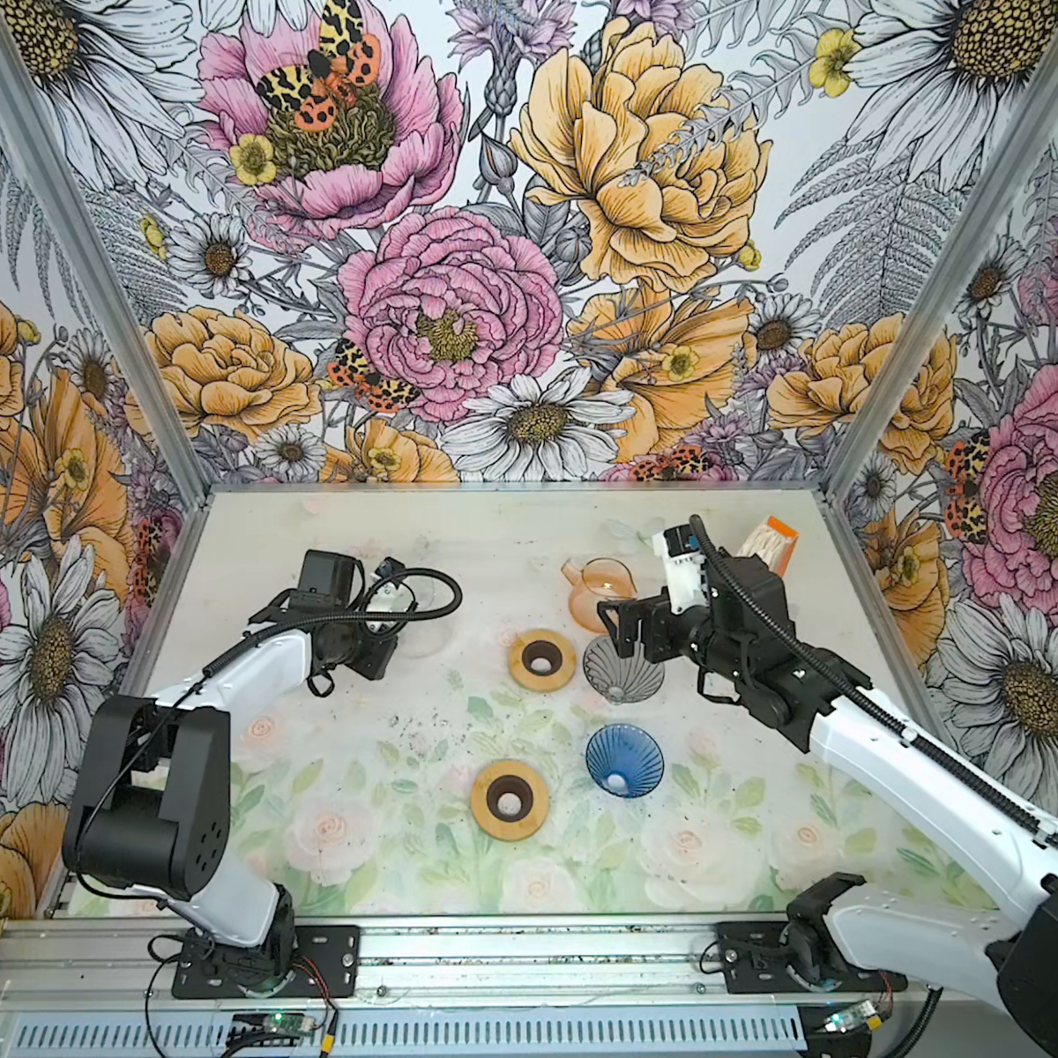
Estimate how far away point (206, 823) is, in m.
0.47
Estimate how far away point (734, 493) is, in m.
1.24
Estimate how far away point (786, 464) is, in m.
1.26
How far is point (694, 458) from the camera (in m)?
1.24
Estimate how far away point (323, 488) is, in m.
1.28
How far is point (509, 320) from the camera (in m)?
1.03
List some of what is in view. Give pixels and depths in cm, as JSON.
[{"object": "blue ribbed dripper", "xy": [625, 761], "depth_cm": 88.3}]
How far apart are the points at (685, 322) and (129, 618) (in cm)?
98.0
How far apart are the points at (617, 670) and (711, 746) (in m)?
0.16
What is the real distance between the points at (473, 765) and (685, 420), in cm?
68.6
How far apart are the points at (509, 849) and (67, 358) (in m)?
0.87
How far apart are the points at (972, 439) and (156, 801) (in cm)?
107.0
